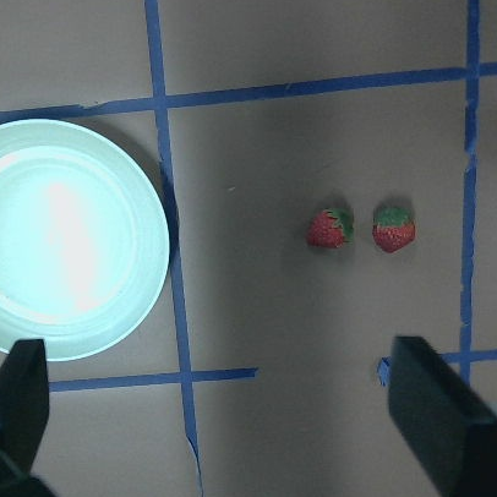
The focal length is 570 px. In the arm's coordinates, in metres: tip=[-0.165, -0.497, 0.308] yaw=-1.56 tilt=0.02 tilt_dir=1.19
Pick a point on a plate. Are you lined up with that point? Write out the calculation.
Plate: pixel (45, 235)
Where the gripper would land: (206, 188)
Gap right in the picture: about -0.130 m
Gap up in the picture: about -0.037 m
Picture right, in the arm's axes = (cos(yaw), sin(yaw)) = (cos(-1.56), sin(-1.56)) = (0.011, -1.000)
Picture up, in the arm's axes = (-sin(yaw), cos(yaw)) = (1.000, 0.011)
Move = gap right * picture right + gap up * picture up = -0.130 * (0.011, -1.000) + (-0.037) * (1.000, 0.011) = (-0.038, 0.130) m
New position = tip + move = (-0.165, -0.497) + (-0.038, 0.130) = (-0.203, -0.367) m
Length of the move = sqrt((-0.038)^2 + 0.130^2) = 0.135 m
Lined up (within 0.02 m)? 0.135 >= 0.02, so no
